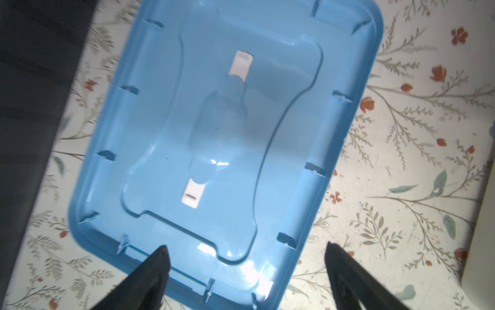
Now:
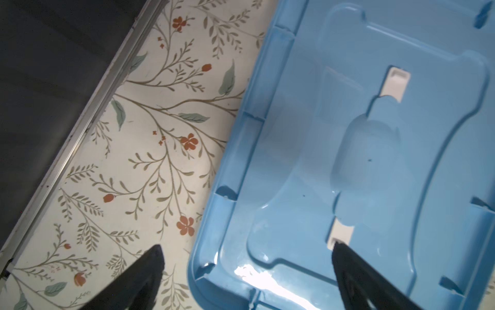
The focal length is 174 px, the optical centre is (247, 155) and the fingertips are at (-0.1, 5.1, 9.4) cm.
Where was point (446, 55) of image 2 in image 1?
[286, 40]
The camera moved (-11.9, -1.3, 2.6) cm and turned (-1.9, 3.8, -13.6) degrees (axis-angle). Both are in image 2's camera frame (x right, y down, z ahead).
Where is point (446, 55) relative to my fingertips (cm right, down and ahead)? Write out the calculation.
In image 1: (286, 40)
Lens distortion: small
Without the rotation = (286, 40) rotated by (1.9, -3.8, 13.6) degrees = (301, 45)
Shift in x = 301 - 446 = -145 px
Pixels from centre = 301 - 247 = 54 px
Depth = (focal length * move right - pixels from centre * move ahead) / shift = (174 * (-11.9) - 54 * 2.6) / (-145) = (-2070.6 - 140.4) / (-145) = -2211 / (-145) = 15.2 cm
Right of the camera ≈ 17.4 cm
Down from the camera ≈ -8.2 cm
From the fingertips = (right, down, depth) - fingertips = (17.4, -8.2, 15.2) - (-0.1, 5.1, 9.4) = (17.5, -13.3, 5.8) cm
Between the fingers? no
